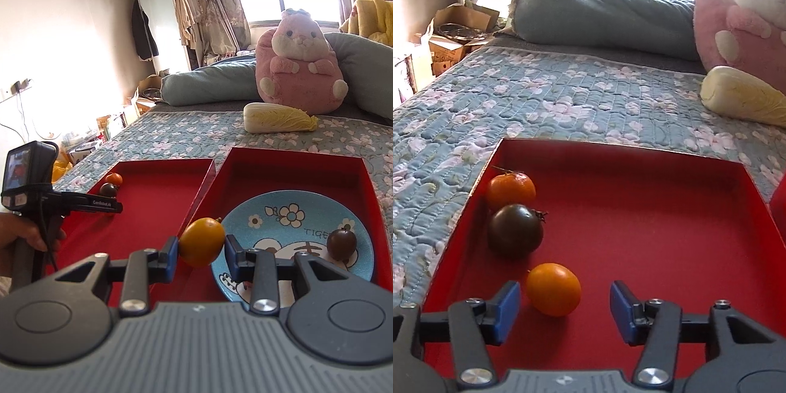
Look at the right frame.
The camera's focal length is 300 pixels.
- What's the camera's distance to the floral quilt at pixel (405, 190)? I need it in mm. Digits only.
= 257
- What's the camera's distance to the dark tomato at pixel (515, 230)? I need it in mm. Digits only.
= 193
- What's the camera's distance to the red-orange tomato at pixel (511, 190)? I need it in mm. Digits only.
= 218
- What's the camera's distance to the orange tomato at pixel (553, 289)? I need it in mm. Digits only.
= 154
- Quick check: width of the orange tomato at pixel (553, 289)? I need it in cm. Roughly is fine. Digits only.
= 3
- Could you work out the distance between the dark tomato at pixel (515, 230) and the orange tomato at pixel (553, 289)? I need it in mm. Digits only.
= 55
